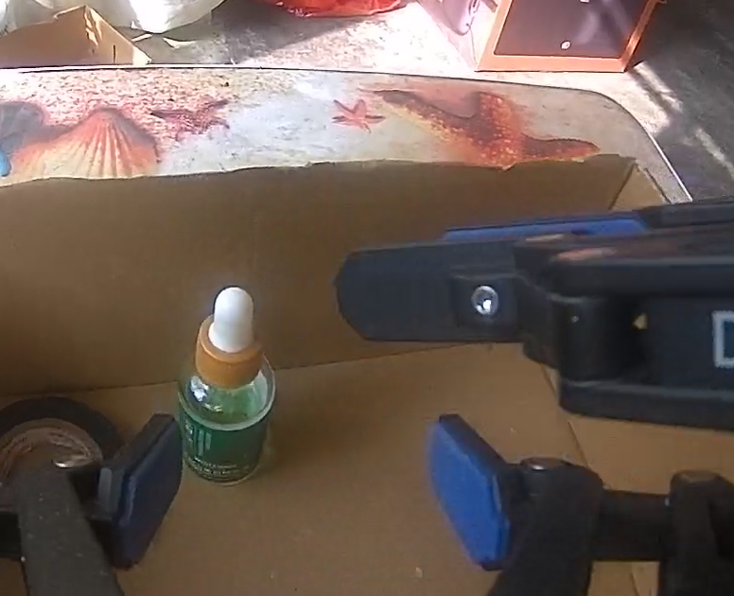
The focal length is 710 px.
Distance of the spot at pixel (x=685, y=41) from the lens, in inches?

approximately 70.3 inches

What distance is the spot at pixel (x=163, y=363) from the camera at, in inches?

approximately 11.1 inches

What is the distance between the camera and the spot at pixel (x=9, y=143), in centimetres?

approximately 36.1 centimetres

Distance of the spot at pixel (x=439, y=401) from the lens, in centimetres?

approximately 31.5 centimetres

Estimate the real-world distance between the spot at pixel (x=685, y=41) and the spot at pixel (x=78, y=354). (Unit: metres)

approximately 1.988 metres

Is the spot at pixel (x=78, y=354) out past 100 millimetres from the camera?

yes

